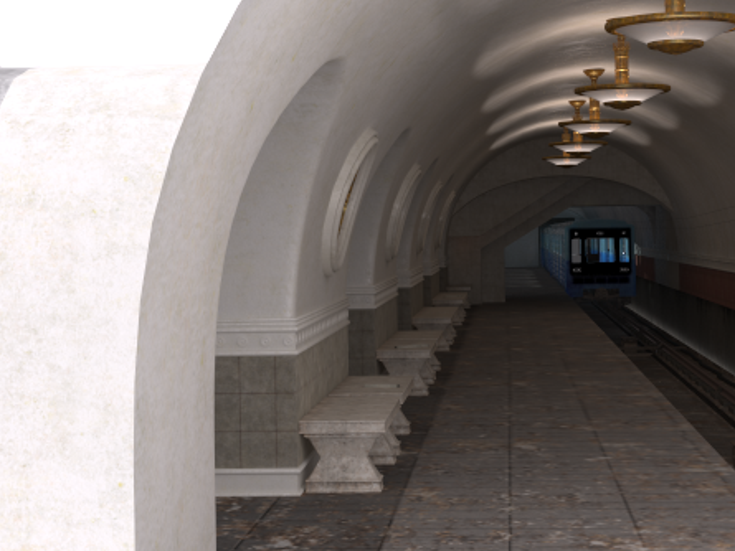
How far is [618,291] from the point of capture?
152 feet

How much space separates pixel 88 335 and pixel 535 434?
6202 millimetres

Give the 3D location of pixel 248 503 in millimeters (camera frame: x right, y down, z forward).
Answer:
(-796, 1535, 9953)

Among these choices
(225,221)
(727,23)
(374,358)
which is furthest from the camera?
(374,358)

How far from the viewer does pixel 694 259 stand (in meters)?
31.9

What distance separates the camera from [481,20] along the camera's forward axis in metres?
12.2

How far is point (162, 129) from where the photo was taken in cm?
787

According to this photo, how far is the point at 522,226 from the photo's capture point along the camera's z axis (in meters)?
36.9

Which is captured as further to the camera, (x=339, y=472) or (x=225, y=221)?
(x=339, y=472)

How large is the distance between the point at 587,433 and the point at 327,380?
2536mm

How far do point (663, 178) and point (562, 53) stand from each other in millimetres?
15664

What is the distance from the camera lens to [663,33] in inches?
399

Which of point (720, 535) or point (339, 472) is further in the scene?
point (339, 472)

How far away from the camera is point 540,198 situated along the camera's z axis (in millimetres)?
36008

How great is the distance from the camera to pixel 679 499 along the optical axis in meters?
9.74

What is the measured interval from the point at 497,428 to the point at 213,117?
7633 mm

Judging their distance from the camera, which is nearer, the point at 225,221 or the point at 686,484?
the point at 225,221

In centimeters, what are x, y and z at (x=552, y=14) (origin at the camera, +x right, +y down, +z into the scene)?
(177, -251, 1391)

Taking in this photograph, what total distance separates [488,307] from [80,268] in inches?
1072

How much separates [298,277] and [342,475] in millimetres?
1422

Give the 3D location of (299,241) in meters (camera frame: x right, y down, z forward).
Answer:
(-0.47, -0.24, 10.17)

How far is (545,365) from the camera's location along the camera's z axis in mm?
19522

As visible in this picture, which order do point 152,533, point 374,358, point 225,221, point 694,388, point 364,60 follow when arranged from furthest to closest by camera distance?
point 694,388
point 374,358
point 364,60
point 225,221
point 152,533
